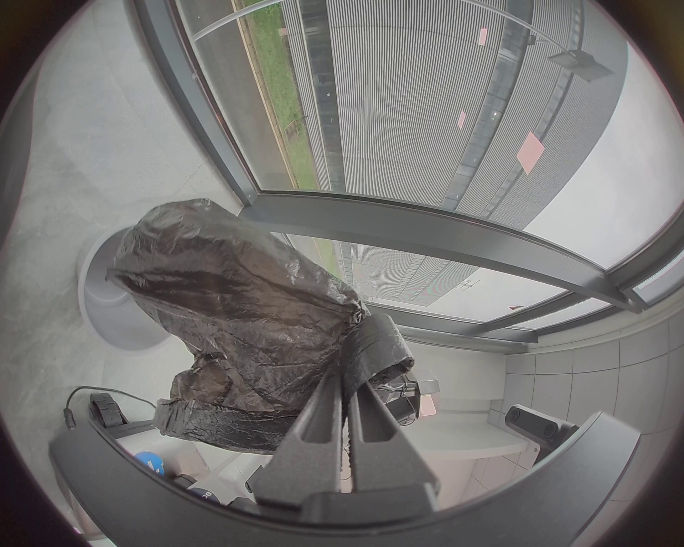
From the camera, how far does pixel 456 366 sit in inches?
86.82

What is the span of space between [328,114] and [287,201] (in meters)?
0.371

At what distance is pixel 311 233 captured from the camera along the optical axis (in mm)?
673

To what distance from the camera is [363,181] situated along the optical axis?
60.0cm

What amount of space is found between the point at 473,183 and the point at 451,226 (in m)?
0.167

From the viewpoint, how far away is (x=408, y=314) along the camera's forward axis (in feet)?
6.547

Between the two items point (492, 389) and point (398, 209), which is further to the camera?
point (492, 389)

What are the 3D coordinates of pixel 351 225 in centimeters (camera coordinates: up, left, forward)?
(16.8, -3.2, 62.0)

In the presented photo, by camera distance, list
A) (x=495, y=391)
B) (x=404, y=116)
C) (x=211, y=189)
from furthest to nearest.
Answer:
(x=495, y=391) → (x=211, y=189) → (x=404, y=116)

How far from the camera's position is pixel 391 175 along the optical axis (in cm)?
54.9

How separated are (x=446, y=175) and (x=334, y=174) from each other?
37.3cm

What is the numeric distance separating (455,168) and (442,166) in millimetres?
40

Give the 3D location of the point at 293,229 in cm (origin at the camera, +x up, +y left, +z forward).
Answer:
(16.8, 17.9, 67.1)

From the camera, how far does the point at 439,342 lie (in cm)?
202.5

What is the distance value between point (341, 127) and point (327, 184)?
0.234 metres

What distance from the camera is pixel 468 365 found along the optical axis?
218.2 cm

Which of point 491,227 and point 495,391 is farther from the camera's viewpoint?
point 495,391

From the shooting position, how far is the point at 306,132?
46.0cm

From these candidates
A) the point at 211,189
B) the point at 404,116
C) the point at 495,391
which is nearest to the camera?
the point at 404,116

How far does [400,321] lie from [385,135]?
1.933m

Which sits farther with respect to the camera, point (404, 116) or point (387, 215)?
point (387, 215)

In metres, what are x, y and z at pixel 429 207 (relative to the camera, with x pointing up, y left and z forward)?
(0.243, -0.318, 0.614)

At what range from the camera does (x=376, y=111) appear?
1.204 ft
